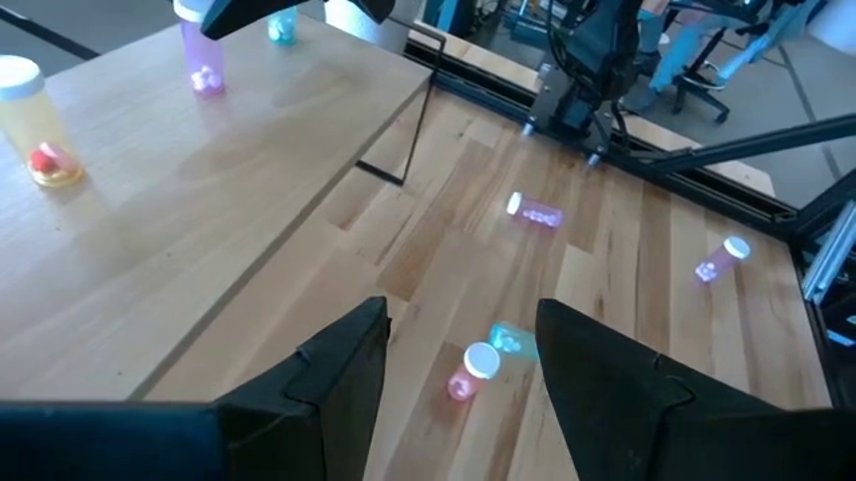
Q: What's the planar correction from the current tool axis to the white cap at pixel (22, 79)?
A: Left by 193 millimeters, then up by 59 millimeters.
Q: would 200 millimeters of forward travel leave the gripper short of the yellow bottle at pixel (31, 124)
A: No.
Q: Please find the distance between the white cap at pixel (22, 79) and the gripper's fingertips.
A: 229 millimeters.
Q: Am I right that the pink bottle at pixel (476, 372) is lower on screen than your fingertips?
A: Yes.
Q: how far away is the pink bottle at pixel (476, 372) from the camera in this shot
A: 322 millimeters.
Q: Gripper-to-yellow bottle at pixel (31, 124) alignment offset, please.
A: Left by 203 millimeters, then up by 39 millimeters.
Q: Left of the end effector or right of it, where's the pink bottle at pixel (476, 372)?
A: Right.
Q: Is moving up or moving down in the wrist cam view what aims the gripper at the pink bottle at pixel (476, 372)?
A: Down.
